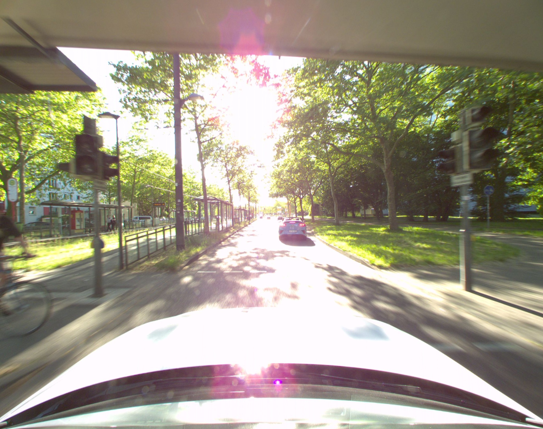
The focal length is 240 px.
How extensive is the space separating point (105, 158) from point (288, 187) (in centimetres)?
4060

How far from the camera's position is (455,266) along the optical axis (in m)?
7.08

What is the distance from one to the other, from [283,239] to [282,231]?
2.47ft

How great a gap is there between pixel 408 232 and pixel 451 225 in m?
9.48

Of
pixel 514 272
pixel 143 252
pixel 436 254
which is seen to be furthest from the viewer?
pixel 143 252

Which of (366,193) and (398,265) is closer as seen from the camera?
(398,265)

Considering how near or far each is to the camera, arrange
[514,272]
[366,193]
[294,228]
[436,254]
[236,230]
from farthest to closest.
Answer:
[366,193] → [236,230] → [294,228] → [436,254] → [514,272]

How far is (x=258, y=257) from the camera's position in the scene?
8.88 meters

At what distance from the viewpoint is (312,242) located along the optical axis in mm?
13799

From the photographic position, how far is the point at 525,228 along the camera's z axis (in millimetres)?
14318

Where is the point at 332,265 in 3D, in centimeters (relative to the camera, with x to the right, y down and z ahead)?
(182, 153, 760)

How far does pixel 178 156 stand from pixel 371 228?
16.7 meters

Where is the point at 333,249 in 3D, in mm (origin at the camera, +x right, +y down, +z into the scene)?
(2733, 1549, 11190)

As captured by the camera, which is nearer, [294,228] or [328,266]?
[328,266]

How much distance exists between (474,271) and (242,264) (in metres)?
6.19

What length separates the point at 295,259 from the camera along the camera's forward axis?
8.60 m

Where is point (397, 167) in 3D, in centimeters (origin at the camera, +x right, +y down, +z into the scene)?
(1416, -528, 2866)

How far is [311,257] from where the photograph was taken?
8.97 metres

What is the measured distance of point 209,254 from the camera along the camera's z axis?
9.63 metres

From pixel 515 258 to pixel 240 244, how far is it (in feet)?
33.9

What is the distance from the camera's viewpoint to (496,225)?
18.8m

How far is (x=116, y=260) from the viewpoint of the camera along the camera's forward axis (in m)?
7.86

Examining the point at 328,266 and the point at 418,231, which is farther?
the point at 418,231
